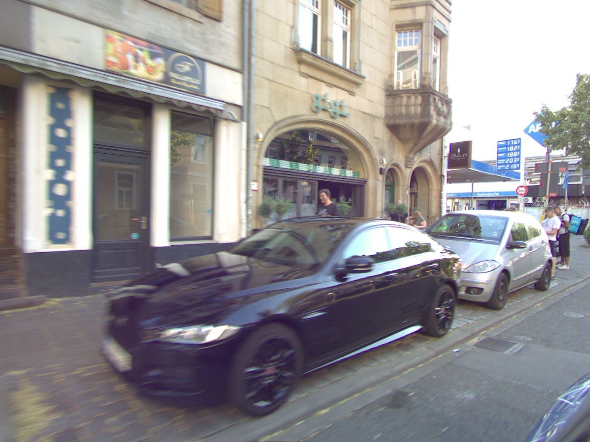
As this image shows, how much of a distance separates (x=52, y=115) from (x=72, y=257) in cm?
213

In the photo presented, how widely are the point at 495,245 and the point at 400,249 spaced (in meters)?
3.84

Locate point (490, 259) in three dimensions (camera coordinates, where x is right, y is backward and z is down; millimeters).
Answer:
(3157, -6095, 594)

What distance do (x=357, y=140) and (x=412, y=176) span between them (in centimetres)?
315

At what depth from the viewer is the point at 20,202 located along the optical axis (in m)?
5.50

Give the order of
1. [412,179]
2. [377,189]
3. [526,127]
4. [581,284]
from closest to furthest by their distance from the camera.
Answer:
1. [581,284]
2. [377,189]
3. [412,179]
4. [526,127]

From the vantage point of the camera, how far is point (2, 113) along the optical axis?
5.74 m

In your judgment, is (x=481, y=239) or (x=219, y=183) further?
(x=219, y=183)

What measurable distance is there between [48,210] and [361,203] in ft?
28.3

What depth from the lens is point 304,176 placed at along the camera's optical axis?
31.9 ft

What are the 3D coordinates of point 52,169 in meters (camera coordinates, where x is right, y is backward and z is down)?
(-3.71, -5.40, -0.76)

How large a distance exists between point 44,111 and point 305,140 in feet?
32.4

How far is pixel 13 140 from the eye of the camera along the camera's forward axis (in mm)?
5695

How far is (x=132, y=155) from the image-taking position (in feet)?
21.3

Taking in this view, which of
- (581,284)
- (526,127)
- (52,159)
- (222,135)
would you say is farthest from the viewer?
(526,127)

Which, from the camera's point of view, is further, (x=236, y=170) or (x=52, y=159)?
(x=236, y=170)

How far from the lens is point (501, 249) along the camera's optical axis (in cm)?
624

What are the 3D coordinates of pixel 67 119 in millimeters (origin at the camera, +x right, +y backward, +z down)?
(-3544, -5513, -1525)

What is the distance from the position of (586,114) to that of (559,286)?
13043 mm

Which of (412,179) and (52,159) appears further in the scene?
(412,179)

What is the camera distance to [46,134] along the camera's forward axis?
5.34m

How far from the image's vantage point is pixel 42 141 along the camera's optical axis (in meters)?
5.30

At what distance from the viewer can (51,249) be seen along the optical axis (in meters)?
5.41
